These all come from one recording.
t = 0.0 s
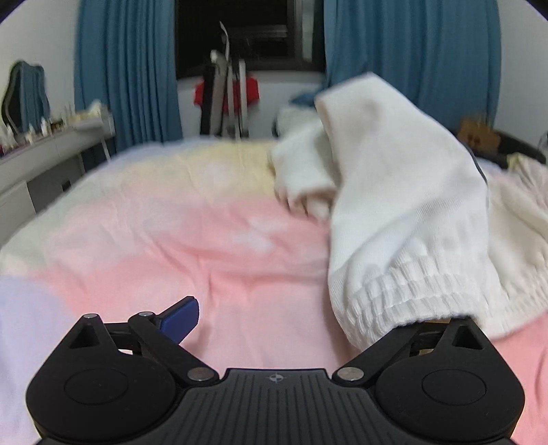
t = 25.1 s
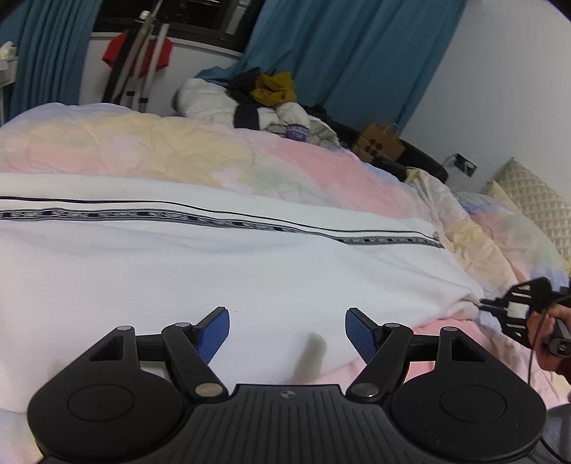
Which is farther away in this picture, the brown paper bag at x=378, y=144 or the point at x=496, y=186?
brown paper bag at x=378, y=144

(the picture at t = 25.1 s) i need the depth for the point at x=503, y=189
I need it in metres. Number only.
1.2

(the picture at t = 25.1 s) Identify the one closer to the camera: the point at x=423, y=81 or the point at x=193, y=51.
point at x=193, y=51

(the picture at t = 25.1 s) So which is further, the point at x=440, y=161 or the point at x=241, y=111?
point at x=440, y=161

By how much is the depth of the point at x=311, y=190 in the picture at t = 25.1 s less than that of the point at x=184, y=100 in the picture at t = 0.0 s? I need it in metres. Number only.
1.1

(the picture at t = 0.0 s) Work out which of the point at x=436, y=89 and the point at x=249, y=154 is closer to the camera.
point at x=249, y=154

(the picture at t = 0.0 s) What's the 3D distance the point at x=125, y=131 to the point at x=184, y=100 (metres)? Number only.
0.5

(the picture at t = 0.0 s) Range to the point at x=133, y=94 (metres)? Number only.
1.5

